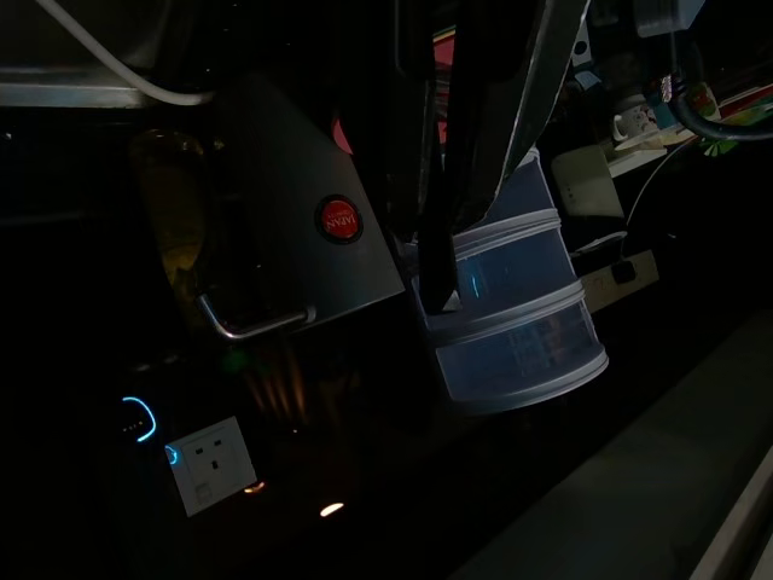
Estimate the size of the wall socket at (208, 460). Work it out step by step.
Physical size ~ 8.0 cm
Opposite edges: (196, 431), (224, 497)
Size in pixels = sqrt((224 - 196)**2 + (497 - 431)**2) = 72 px
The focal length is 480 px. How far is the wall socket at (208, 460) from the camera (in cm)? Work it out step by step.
Distance = focal length * physical size / size in pixels = 480 * 8.0 / 72 = 53.3 cm
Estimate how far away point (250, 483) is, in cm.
54.7
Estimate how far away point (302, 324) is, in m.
0.429
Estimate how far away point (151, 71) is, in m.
0.444
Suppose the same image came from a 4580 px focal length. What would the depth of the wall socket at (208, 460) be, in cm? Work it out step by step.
Distance = focal length * physical size / size in pixels = 4580 * 8.0 / 72 = 508.9 cm
